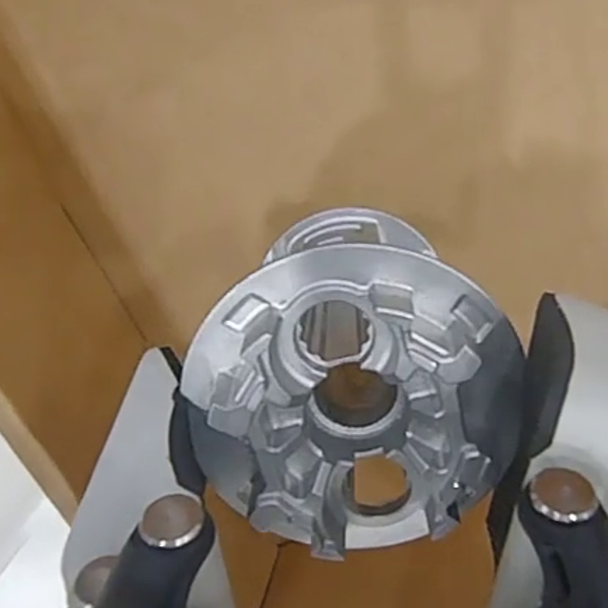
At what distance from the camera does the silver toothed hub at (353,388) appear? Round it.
Roughly 11 centimetres.
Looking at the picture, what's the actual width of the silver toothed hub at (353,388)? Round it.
Roughly 5 centimetres.
